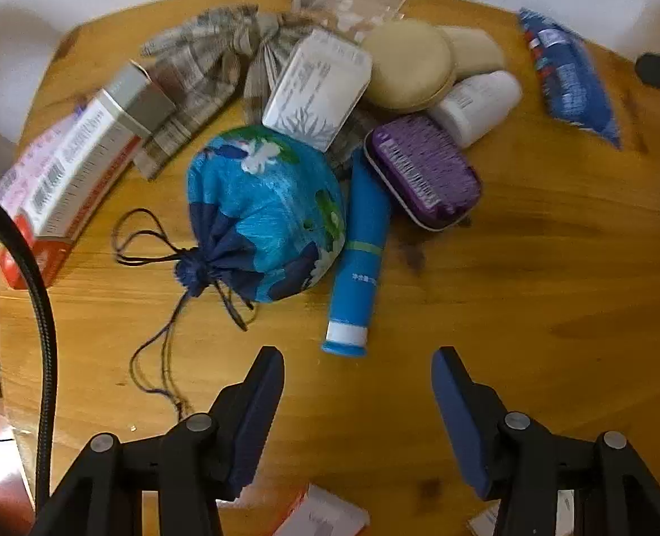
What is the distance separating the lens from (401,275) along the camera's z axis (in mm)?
174

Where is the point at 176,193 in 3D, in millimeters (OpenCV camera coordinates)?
(-88, -42, 180)

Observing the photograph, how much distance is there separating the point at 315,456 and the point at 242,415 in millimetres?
99

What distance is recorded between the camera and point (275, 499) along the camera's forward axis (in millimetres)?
155

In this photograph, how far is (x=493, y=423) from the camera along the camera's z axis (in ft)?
0.241

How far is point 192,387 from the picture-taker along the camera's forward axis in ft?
0.538

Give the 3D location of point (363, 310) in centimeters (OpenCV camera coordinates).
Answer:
(1.5, 1.9, 15.5)

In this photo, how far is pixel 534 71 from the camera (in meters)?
0.189

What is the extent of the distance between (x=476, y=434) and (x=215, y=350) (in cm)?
13.5

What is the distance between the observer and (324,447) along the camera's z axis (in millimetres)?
159

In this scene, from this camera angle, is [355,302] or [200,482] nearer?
[200,482]

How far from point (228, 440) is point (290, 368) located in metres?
0.095

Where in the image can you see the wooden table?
(551, 285)

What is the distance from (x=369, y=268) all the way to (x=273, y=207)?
5.5cm

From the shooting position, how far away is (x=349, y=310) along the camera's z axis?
15.4 centimetres

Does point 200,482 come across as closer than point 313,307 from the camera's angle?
Yes

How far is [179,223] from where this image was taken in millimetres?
178
